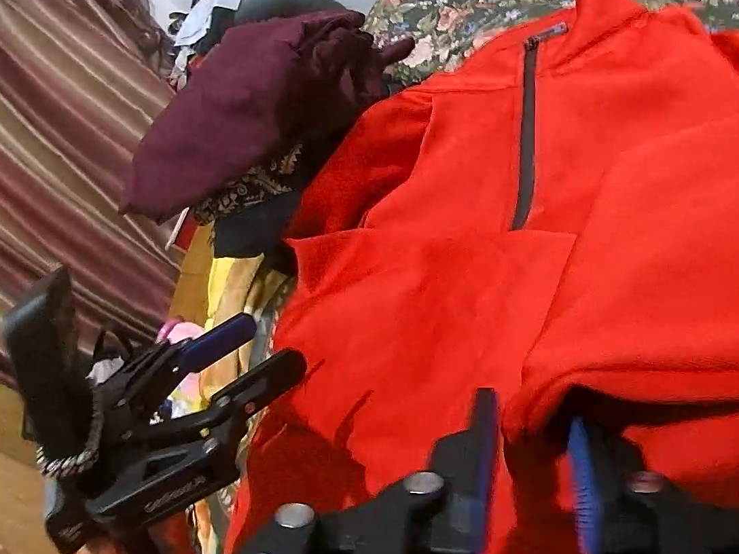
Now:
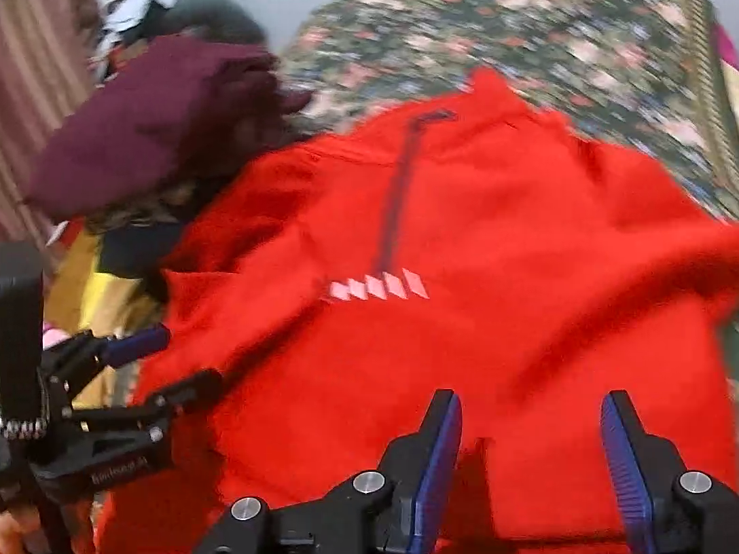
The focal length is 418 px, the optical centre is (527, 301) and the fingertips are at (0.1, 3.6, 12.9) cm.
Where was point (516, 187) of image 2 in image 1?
[653, 86]
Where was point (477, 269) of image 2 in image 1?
[624, 175]
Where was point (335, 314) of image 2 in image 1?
[476, 245]
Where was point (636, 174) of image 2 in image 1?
out of view
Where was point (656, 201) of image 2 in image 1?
out of view
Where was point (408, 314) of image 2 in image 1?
[556, 233]
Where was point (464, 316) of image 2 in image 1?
[618, 225]
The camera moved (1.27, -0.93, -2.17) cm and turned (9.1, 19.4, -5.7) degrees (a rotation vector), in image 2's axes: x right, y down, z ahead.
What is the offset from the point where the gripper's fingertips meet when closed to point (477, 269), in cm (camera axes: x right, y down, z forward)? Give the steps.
In image 1: (624, 175)
Lens distortion: too large to triangulate
Depth ~ 23.2 cm
Right of the camera = (x - centre x) * depth / focal length = (477 - 527) * 23.2 / 418 = -2.8 cm
Down from the camera = (y - centre y) * depth / focal length = (269 - 301) * 23.2 / 418 = -1.8 cm
From the fingertips = (right, down, depth) - fingertips = (-2.8, -1.8, 23.2) - (0.1, 3.6, 12.9) = (-2.9, -5.4, 10.3) cm
Between the fingers? no
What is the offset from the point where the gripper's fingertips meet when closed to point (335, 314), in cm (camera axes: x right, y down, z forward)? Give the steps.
In image 1: (476, 245)
Lens distortion: large, but it mostly cancels out here
With the camera's turn undone = (476, 245) rotated by (-9.1, -19.4, 5.7) degrees = (324, 297)
Shift in y = 297 - 314 = -17 px
Pixels from centre = 297 - 301 = -4 px
Depth = (focal length * move down - pixels from centre * move ahead) / shift = (418 * (-0.93) - (-4) * (-2.17)) / (-17) = (-388.74 - 8.68) / (-17) = -397.42 / (-17) = 23.4 cm
Right of the camera ~ -11.6 cm
Down from the camera ~ 0.8 cm
From the fingertips = (right, down, depth) - fingertips = (-11.6, 0.8, 23.4) - (0.1, 3.6, 12.9) = (-11.7, -2.8, 10.5) cm
Between the fingers? no
